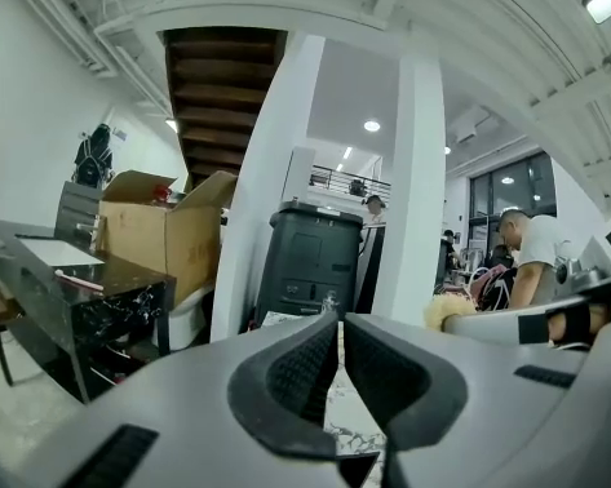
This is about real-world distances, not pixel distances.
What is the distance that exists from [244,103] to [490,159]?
6.522m

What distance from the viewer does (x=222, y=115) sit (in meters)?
1.869

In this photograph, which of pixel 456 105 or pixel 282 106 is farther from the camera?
pixel 456 105

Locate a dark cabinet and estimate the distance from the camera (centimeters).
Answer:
(311,260), 109.2 centimeters

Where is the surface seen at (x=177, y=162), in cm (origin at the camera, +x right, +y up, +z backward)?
(-239.7, 142.5, -314.6)

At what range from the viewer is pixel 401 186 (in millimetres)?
901

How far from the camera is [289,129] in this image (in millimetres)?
1597

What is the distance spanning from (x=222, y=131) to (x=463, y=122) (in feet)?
16.899

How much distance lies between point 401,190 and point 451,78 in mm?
1261

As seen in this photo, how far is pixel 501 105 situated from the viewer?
0.947 m

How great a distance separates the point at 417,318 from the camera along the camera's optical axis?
818 mm

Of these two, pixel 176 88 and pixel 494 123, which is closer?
pixel 176 88

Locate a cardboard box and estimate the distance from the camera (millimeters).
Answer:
(162, 229), 751 millimeters

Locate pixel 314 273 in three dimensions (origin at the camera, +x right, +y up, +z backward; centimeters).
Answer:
(4.9, -16.4, -109.4)

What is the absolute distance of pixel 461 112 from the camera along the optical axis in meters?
2.955

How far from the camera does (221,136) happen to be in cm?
208.1

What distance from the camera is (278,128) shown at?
1163 millimetres

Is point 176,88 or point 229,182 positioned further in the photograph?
point 176,88

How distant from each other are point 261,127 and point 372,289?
1251 millimetres
